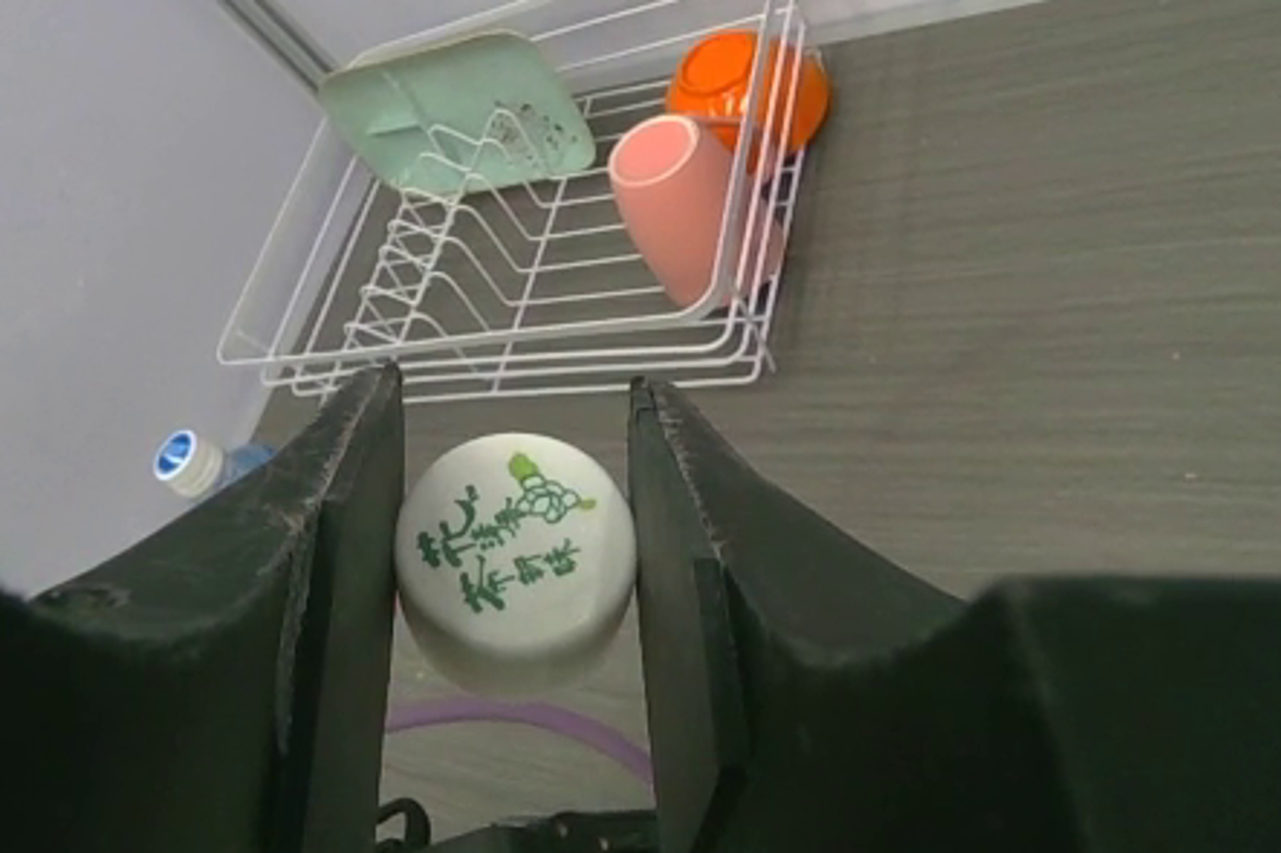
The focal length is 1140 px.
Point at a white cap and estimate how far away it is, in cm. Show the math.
Location: (516, 530)
Edges: (516, 435), (516, 692)
Size in pixels = 692 - 435 = 257 px
Real size ≈ 3.0 cm
Depth = focal length · real size / size in pixels = 1140 · 3.0 / 257 = 13.3 cm
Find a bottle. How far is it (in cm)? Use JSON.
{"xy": [195, 466], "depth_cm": 59.3}
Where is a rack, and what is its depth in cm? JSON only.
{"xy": [501, 293], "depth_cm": 83.4}
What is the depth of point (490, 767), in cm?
62.7
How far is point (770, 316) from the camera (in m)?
0.696
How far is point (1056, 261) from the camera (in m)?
0.610
